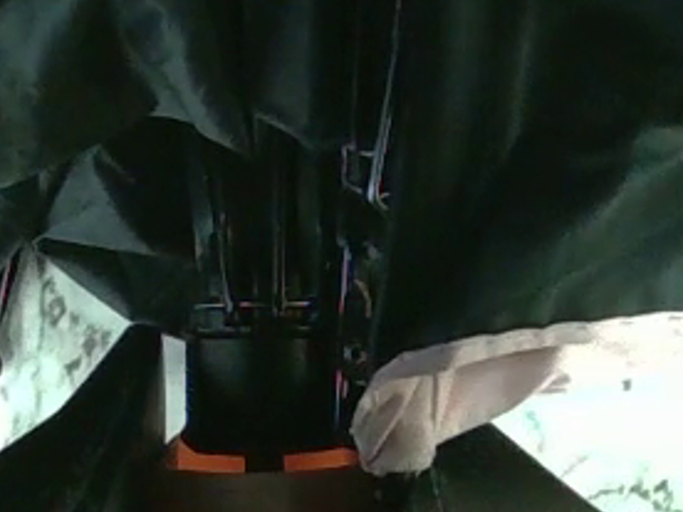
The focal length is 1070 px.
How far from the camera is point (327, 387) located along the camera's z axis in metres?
0.112

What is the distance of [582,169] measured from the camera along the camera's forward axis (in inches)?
3.81

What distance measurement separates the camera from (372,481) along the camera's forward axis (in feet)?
0.355

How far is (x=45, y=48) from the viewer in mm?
103

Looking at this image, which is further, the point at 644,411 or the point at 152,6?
the point at 644,411

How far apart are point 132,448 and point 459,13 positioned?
0.051 meters

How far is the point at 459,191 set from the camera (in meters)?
0.102

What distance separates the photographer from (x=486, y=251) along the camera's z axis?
0.327 ft

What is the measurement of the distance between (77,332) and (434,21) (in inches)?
3.47

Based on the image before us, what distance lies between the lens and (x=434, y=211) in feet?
0.335

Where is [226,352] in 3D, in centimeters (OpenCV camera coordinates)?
(-1.2, 1.0, 11.1)

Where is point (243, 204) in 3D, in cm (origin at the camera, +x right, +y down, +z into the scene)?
(-1.0, -0.5, 11.1)

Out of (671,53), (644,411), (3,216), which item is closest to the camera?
(671,53)

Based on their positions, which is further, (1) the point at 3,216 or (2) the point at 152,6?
(1) the point at 3,216

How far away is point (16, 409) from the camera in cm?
16.6

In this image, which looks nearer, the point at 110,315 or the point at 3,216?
the point at 3,216

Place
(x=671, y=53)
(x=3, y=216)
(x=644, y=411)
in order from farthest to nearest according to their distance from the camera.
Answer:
(x=644, y=411) → (x=3, y=216) → (x=671, y=53)

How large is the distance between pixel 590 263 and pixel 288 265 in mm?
31

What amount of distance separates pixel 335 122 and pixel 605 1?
0.028m

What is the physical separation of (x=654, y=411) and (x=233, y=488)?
0.076 meters

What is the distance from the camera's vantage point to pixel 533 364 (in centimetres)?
10.2

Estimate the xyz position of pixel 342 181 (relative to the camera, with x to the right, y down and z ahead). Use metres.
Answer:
(0.000, -0.008, 0.109)
